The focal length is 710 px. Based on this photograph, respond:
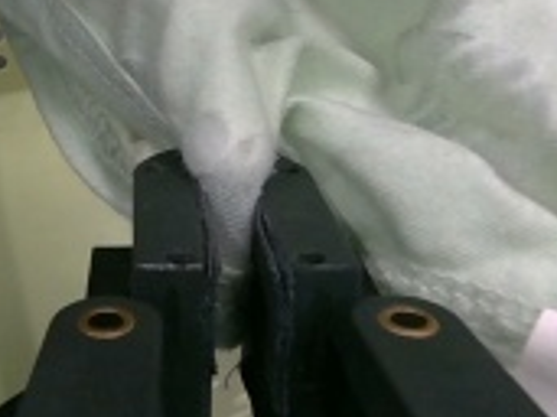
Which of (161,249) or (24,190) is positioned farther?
(24,190)

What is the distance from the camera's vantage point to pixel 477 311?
0.088 m

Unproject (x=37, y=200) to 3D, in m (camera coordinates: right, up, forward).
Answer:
(-0.104, 0.003, 0.293)

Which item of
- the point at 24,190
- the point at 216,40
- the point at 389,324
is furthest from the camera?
the point at 24,190

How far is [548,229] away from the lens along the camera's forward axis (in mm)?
88

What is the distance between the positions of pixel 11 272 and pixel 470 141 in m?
0.221

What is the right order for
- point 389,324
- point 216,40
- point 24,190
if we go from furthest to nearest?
point 24,190 → point 216,40 → point 389,324

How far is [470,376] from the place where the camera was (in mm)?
65

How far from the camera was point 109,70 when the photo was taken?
0.328 ft

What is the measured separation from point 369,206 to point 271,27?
1.08 inches

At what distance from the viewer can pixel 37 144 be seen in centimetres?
31.2

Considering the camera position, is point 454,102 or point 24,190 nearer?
point 454,102

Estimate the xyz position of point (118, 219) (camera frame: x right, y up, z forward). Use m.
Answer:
(-0.068, -0.005, 0.294)

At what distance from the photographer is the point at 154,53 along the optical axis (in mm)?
94

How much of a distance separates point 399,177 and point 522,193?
1.4 centimetres

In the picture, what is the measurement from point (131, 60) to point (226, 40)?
0.045ft

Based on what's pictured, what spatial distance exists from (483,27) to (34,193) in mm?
244

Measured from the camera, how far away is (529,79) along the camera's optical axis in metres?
0.088

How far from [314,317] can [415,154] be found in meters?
0.026

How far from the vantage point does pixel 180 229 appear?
8.2cm

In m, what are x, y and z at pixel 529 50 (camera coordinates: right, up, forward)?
(0.029, 0.019, 0.089)

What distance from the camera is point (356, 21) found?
0.316 ft
